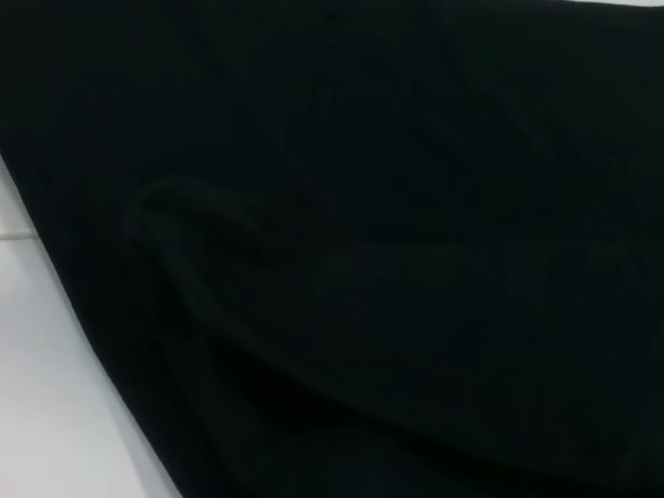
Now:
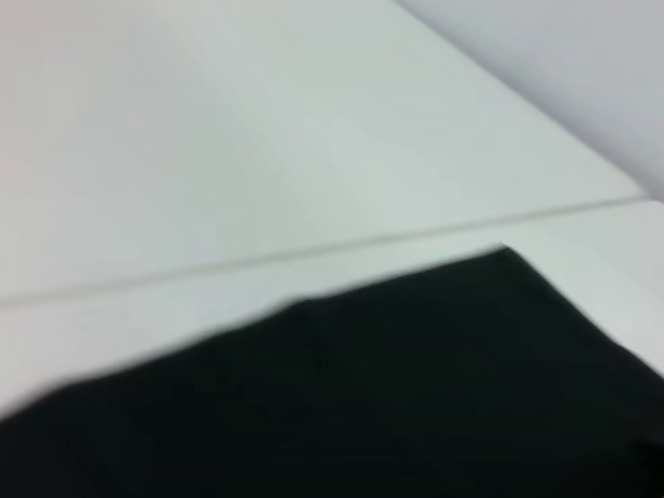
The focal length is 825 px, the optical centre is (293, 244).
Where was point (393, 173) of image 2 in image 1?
out of view
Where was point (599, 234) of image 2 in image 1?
out of view
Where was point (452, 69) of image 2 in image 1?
out of view
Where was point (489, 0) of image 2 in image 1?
out of view
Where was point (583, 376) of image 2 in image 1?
out of view
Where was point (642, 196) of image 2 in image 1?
out of view
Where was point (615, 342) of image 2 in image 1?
out of view
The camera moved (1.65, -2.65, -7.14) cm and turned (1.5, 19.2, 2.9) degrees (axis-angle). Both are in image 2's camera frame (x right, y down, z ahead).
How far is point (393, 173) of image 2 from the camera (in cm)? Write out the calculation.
In image 1: out of view, so can't triangulate
Estimated depth ≈ 67.3 cm
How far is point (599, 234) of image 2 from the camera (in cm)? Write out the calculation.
In image 1: out of view, so can't triangulate
Estimated depth ≈ 75.0 cm
